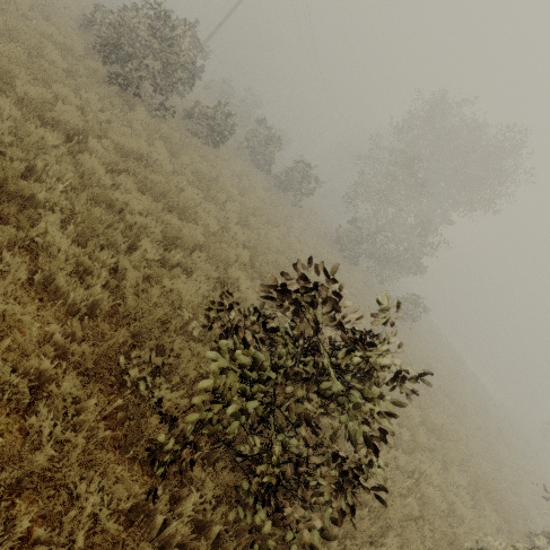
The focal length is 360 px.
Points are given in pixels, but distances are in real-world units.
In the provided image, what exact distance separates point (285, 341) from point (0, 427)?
2666 millimetres

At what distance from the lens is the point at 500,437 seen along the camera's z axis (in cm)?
2060

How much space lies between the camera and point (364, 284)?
23608mm

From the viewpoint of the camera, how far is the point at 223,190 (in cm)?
1251

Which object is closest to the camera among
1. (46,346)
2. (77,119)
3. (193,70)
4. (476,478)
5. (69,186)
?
(46,346)

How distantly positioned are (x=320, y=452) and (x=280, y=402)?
87 cm

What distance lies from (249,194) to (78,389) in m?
11.8

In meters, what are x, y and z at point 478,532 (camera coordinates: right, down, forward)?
(5.05, 6.37, 8.68)

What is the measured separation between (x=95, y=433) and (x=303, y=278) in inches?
101

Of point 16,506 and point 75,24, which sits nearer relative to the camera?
point 16,506

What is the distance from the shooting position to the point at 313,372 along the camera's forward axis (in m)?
3.33

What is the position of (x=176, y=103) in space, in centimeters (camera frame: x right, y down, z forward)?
(-461, -818, 1747)

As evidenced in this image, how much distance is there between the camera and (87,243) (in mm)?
5807

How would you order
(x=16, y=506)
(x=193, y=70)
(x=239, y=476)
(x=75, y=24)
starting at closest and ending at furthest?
(x=16, y=506) < (x=239, y=476) < (x=75, y=24) < (x=193, y=70)

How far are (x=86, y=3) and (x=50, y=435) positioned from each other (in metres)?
22.2

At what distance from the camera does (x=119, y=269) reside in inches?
228

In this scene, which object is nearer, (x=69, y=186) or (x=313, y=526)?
(x=313, y=526)

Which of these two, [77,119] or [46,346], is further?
[77,119]

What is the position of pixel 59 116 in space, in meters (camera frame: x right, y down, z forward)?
(-4.26, -3.15, 7.46)

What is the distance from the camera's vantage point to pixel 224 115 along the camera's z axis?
16.2 m

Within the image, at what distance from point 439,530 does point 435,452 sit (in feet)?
13.8

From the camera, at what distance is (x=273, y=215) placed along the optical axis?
16.8m

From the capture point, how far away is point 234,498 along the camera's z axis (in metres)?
3.96
